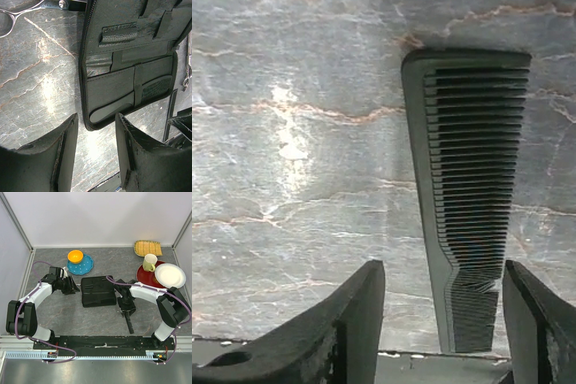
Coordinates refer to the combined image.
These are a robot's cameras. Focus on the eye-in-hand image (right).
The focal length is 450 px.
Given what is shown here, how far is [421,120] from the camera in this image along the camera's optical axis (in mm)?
114

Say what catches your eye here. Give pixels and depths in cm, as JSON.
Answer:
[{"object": "black comb", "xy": [469, 193], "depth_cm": 13.3}]

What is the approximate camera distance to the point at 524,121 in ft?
0.364

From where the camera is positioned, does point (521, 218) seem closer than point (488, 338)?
Yes

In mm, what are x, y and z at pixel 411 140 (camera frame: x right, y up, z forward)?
(7, 14, 120)

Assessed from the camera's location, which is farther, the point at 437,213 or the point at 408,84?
the point at 437,213

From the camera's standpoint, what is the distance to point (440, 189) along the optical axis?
0.432 feet

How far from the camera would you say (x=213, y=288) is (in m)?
0.201

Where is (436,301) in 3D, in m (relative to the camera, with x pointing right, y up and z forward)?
(0.023, -0.048, 0.194)

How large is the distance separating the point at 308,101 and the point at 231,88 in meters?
0.018

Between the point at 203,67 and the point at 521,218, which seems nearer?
the point at 203,67

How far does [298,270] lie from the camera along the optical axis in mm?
183

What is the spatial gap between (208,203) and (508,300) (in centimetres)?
10.0

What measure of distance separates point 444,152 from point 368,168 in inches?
0.92

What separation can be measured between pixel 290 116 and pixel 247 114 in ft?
0.035

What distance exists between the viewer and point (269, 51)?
4.11 inches

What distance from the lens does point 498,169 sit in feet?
0.407

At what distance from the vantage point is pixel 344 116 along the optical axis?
4.61 inches
